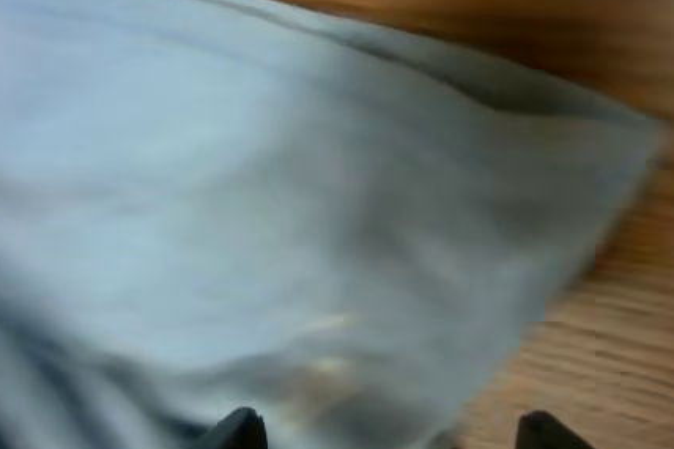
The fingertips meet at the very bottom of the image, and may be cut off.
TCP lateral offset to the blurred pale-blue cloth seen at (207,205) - 5.0 cm to the left
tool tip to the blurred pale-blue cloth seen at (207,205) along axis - 6.0 cm
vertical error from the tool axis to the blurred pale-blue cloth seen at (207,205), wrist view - 2.4 cm up
